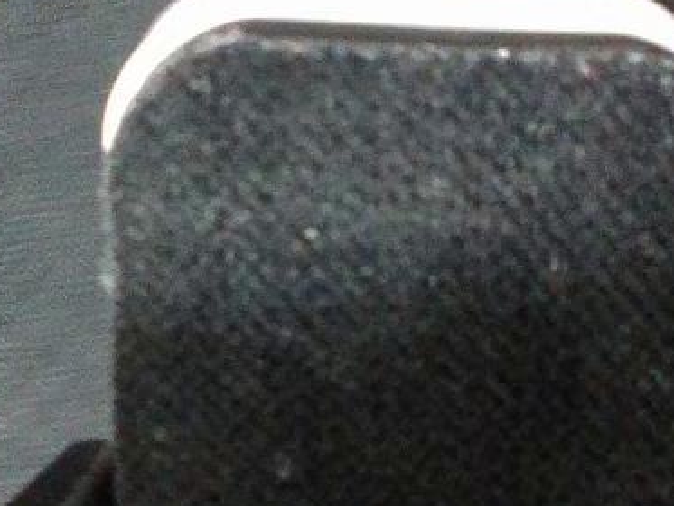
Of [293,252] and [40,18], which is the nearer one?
[293,252]

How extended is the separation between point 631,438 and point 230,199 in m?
0.041

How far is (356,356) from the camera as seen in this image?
9.5 cm

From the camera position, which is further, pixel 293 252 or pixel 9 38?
pixel 9 38

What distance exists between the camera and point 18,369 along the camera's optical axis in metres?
0.220

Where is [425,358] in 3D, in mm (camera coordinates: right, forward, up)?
(8, 95, -9)

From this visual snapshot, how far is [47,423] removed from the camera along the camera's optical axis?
22.0cm

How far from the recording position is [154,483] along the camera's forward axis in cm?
9.8

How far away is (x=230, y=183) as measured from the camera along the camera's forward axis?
0.090 meters

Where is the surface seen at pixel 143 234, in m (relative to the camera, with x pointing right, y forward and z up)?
(-0.016, 0.091, 0.002)

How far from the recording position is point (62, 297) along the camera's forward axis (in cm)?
21.5

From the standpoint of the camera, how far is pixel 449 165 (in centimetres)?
9.0

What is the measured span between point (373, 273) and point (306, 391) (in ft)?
0.040

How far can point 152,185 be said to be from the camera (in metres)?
0.090

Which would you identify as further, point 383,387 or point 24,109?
point 24,109

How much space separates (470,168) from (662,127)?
0.051 feet

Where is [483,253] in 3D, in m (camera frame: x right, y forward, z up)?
(0.012, 0.092, 0.000)

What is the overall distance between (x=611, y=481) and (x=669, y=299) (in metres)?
0.017

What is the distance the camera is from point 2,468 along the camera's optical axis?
22.4cm
